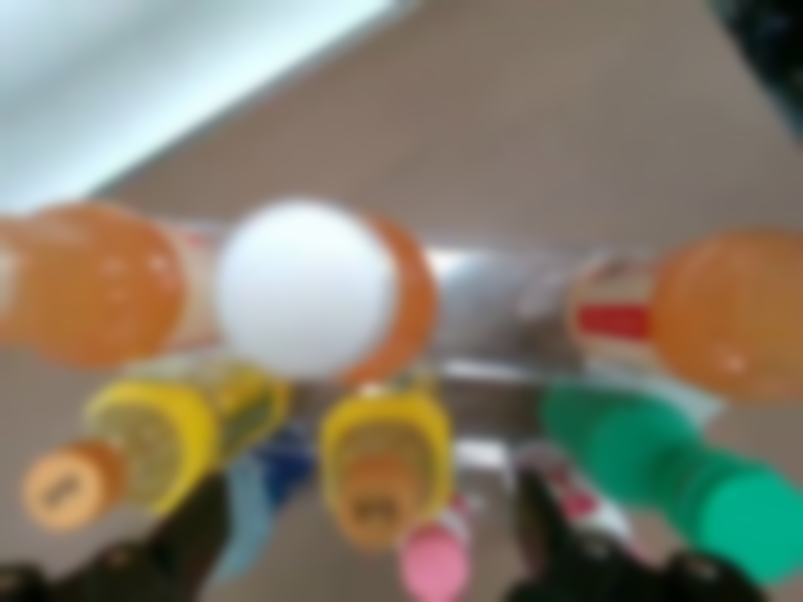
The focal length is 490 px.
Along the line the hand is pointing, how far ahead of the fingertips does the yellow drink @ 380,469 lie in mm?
18mm.
